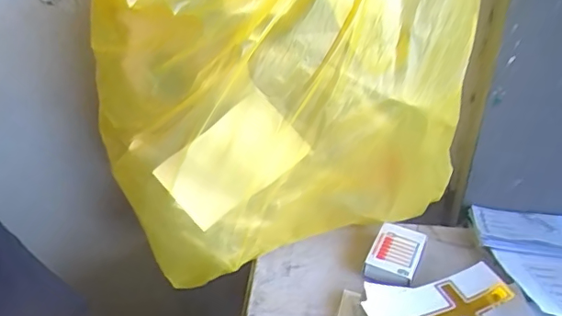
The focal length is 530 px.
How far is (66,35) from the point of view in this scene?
52.6 cm

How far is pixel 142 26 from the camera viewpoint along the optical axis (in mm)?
337

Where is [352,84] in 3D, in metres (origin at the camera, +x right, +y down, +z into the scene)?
(0.047, -0.048, 0.353)

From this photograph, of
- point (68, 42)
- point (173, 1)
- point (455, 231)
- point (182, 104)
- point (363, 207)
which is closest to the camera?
point (173, 1)

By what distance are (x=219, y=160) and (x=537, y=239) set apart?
26.1cm

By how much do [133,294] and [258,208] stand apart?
1.214ft

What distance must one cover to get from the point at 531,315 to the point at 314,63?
217mm

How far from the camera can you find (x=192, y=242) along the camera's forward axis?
0.40 metres

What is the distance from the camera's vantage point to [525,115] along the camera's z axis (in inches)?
18.18

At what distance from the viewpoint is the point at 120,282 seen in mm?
677

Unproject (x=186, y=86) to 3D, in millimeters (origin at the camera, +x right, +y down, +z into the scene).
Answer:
(-62, -47, 352)

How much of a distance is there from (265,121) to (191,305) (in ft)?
1.29

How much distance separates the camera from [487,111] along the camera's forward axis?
47.1 cm

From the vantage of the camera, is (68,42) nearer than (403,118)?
No

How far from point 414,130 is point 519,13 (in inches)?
5.72

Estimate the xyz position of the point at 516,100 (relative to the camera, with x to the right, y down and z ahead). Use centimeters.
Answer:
(20.2, -4.9, 45.7)

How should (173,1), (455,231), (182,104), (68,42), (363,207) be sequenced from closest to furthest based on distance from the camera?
(173,1) → (182,104) → (363,207) → (455,231) → (68,42)

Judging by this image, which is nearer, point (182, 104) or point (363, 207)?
point (182, 104)

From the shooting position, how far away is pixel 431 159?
0.40m

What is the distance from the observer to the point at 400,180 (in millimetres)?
404

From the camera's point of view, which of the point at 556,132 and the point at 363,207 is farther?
the point at 556,132

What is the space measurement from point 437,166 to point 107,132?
0.25m

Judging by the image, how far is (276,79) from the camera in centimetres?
34.4
